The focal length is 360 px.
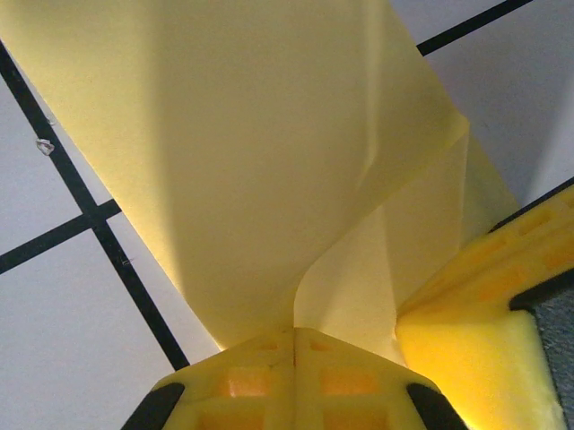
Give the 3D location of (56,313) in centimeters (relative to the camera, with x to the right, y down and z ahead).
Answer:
(-5.6, 2.4, 8.6)

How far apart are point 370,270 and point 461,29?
82 millimetres

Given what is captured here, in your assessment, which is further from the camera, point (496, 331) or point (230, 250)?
point (230, 250)

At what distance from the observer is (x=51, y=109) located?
0.289 ft

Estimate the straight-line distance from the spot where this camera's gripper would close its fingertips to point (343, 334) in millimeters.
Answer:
15

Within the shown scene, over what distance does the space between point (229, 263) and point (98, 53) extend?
0.06 metres

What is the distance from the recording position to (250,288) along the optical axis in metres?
0.09

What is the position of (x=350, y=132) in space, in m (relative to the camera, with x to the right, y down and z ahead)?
(0.019, -0.025, 0.102)

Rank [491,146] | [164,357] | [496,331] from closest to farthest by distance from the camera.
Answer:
1. [496,331]
2. [164,357]
3. [491,146]

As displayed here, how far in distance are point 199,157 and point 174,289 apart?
0.04m

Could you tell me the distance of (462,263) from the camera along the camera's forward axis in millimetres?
93

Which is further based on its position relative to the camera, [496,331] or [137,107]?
[137,107]

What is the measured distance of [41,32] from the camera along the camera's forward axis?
0.09 m

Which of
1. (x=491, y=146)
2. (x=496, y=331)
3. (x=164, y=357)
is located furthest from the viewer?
(x=491, y=146)

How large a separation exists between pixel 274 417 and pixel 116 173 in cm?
6.9

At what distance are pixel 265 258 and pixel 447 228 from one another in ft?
0.18

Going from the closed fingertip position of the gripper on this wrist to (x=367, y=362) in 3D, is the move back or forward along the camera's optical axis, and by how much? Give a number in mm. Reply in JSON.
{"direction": "back", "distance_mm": 21}

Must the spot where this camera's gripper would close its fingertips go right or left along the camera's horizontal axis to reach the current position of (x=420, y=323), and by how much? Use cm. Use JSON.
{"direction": "right", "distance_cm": 2.9}

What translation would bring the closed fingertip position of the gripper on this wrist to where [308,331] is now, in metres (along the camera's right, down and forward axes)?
(0.004, -0.006, -0.007)

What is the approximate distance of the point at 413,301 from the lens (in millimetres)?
96

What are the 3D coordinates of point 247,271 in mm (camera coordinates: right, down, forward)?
(-10, 14, 94)

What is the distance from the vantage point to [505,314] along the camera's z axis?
0.06 m

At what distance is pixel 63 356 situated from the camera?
86 millimetres

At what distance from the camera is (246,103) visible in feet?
0.32

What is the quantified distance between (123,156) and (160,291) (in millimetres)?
36

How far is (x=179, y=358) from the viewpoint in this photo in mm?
91
